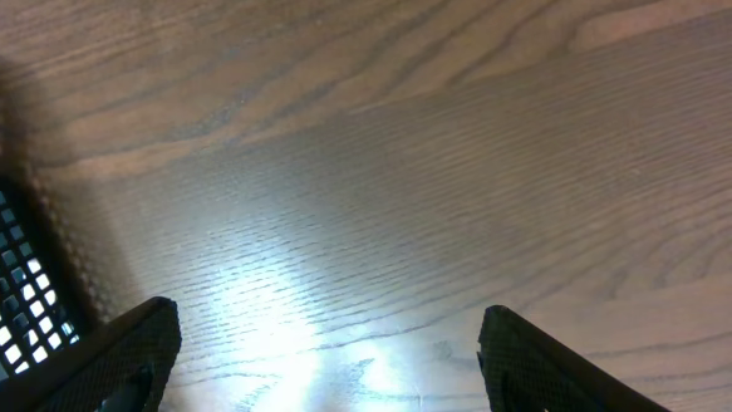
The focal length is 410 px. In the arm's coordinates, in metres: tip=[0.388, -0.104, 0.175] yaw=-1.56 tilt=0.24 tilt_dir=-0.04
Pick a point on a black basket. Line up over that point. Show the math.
Black basket: pixel (10, 315)
Going straight down, the gripper lands at: (324, 184)
Gap right in the image ≈ -0.184 m
Gap up in the image ≈ -0.069 m
Image right, in the arm's axes = (cos(yaw), sin(yaw)) = (cos(-1.56), sin(-1.56)) = (0.011, -1.000)
Image up, in the arm's axes = (-sin(yaw), cos(yaw)) = (1.000, 0.011)
Move = gap right × image right + gap up × image up = -0.184 × (0.011, -1.000) + (-0.069) × (1.000, 0.011) = (-0.071, 0.183) m
Target = tip + move = (0.388, -0.104) + (-0.071, 0.183) = (0.317, 0.079) m
Length of the move = √((-0.071)² + 0.183²) = 0.196 m
Lined up to begin with (within 0.02 m)? 0.196 ≥ 0.02, so no
